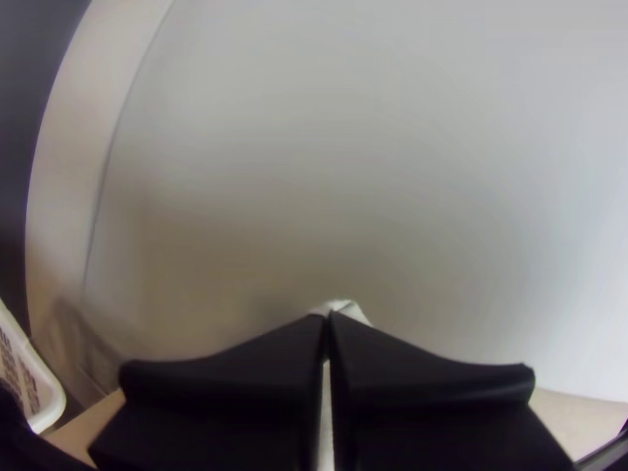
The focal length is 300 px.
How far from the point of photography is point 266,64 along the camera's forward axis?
18.00 inches

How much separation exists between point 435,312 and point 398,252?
0.354 feet

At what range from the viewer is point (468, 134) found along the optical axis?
0.38 metres

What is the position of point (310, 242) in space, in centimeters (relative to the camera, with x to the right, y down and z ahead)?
(-0.6, 1.0, 45.3)

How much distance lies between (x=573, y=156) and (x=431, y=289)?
32.2cm

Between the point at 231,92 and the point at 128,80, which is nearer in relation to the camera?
the point at 231,92

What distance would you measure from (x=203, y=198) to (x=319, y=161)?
215mm

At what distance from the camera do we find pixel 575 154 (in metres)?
0.33

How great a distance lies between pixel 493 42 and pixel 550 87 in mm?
120

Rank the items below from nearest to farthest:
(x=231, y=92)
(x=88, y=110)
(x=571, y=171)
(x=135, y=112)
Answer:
(x=571, y=171)
(x=231, y=92)
(x=135, y=112)
(x=88, y=110)

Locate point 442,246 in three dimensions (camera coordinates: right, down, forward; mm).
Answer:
(183, 15, 401)

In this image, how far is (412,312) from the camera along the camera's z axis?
0.42m

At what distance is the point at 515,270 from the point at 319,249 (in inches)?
11.83

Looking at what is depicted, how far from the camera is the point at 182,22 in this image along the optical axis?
1.665ft

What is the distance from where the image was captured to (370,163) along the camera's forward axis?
0.42m

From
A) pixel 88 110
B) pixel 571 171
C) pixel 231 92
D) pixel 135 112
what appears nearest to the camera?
pixel 571 171

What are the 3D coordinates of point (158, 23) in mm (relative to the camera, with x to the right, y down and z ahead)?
(-389, -522, 531)

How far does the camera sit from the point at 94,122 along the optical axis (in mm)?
600

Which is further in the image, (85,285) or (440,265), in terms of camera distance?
(85,285)

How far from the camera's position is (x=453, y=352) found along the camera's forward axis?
40.4 cm

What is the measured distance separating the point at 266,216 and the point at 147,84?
1.428 ft

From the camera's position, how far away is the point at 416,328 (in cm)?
41.8

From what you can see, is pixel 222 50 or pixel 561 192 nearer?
pixel 561 192
